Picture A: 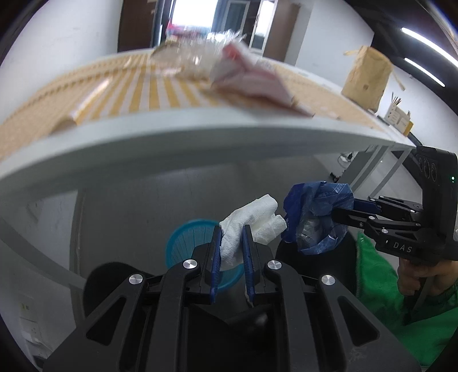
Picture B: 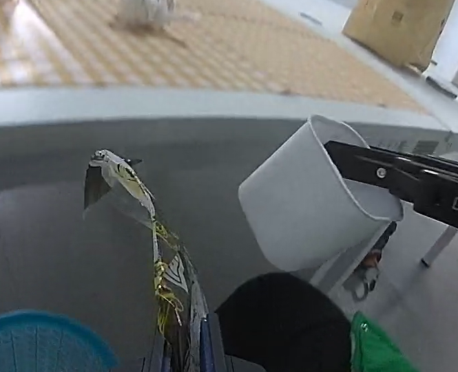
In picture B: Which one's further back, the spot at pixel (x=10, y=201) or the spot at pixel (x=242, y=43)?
the spot at pixel (x=10, y=201)
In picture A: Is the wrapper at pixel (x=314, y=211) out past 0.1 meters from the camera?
yes
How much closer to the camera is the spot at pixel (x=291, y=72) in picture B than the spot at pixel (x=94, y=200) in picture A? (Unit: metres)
0.349 meters
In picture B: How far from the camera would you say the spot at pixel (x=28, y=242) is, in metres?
about 1.049 meters
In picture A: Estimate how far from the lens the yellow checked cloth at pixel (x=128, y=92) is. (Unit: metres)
about 0.169 meters
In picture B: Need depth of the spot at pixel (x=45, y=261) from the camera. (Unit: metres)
about 1.024 meters
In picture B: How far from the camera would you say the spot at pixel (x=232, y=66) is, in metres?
about 0.415 meters
